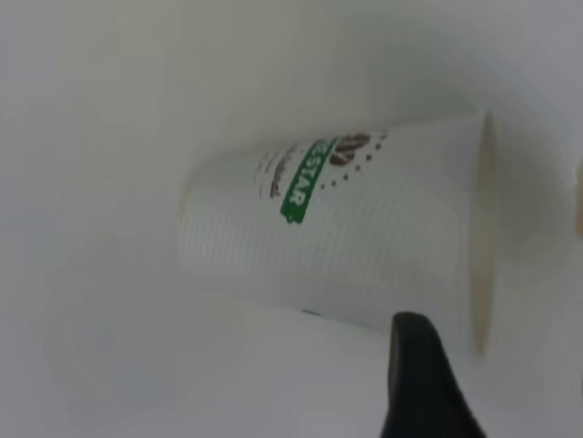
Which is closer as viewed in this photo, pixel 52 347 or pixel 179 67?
pixel 179 67

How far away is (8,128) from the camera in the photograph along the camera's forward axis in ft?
1.107

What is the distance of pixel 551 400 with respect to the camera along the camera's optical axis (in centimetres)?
27.2

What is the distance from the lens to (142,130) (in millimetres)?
314

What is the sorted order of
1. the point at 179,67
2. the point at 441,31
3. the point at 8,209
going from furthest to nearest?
the point at 8,209, the point at 179,67, the point at 441,31

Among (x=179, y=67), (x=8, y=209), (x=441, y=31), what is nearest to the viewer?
(x=441, y=31)

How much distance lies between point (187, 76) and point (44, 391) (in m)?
0.218

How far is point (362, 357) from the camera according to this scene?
29.4 centimetres

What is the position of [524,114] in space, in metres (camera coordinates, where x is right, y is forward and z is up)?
(0.105, 0.260, 0.051)

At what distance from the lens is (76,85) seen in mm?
321

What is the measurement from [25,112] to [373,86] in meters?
0.206

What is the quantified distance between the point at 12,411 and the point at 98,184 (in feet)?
0.541

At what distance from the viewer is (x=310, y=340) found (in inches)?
11.85

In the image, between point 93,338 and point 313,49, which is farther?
point 93,338

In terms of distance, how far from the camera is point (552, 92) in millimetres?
256

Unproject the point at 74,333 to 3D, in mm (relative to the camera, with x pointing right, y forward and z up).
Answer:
(-136, 344, -66)

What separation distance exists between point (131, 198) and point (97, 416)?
139 millimetres

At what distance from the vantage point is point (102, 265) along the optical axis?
33.2cm

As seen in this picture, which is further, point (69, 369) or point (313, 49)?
point (69, 369)

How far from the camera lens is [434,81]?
269 mm

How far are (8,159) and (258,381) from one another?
0.660 feet

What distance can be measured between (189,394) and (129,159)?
140mm

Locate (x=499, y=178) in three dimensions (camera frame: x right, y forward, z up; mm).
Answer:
(96, 268, 23)
